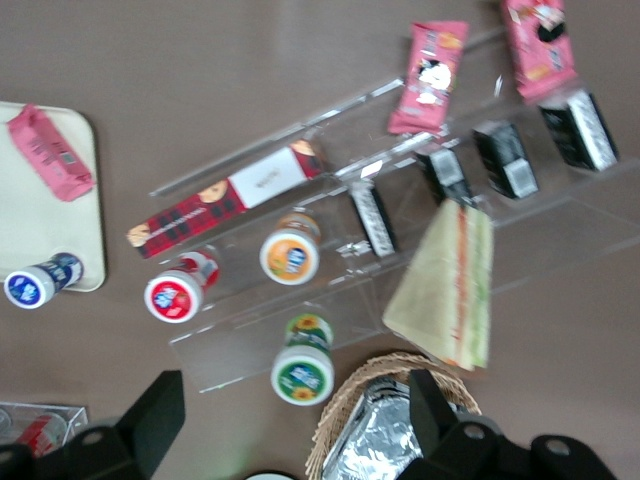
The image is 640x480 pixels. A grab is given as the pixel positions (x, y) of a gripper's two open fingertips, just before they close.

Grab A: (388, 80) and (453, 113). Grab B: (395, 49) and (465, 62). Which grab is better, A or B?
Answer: B

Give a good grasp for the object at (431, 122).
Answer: [[395, 76], [455, 87]]

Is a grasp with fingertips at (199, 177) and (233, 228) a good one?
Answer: Yes

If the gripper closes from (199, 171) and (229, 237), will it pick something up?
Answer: No

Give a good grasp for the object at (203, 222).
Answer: [[214, 173], [242, 221]]

